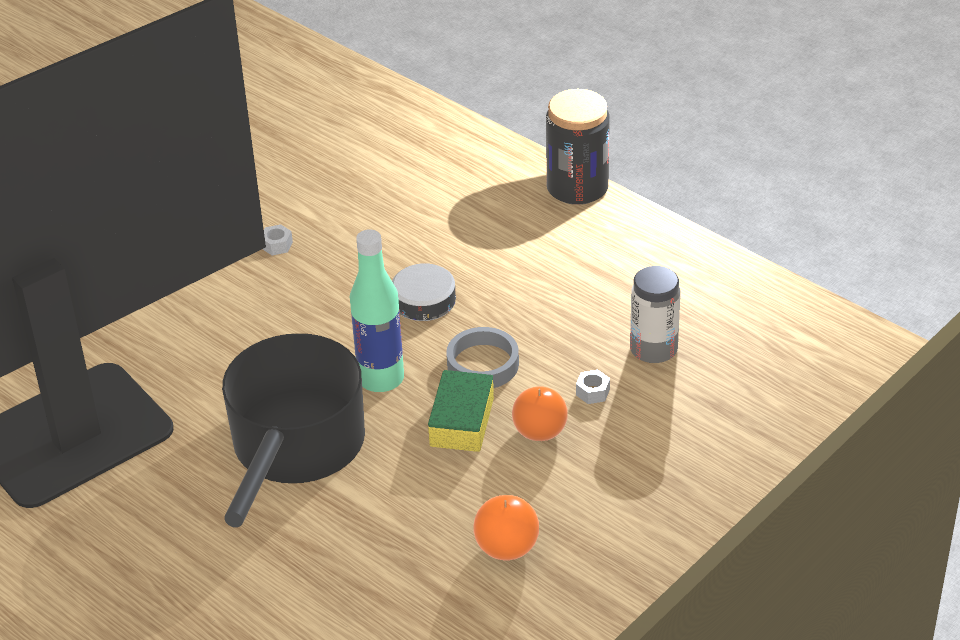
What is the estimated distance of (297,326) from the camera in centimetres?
265.1

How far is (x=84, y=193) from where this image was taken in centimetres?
231.3

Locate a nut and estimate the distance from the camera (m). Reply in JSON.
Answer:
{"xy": [592, 380], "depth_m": 2.543}

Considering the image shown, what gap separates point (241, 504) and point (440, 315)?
19.74 inches

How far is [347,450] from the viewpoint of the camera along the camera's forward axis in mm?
2444

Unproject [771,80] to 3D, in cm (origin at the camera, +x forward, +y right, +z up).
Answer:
(406.6, 59.2, 48.6)

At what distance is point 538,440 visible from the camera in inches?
96.82

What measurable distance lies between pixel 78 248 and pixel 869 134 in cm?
201.5

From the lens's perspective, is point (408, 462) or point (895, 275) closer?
point (408, 462)

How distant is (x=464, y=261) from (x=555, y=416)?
376 millimetres

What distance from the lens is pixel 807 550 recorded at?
2367 mm

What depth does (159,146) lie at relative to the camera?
2347 mm

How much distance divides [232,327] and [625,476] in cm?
58.1

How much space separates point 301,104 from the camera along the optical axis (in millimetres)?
3026

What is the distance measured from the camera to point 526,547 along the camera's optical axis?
2304mm

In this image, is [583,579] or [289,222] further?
[289,222]

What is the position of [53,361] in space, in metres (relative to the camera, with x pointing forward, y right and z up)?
(2.384, -0.508, -0.049)

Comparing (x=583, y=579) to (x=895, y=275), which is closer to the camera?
(x=583, y=579)
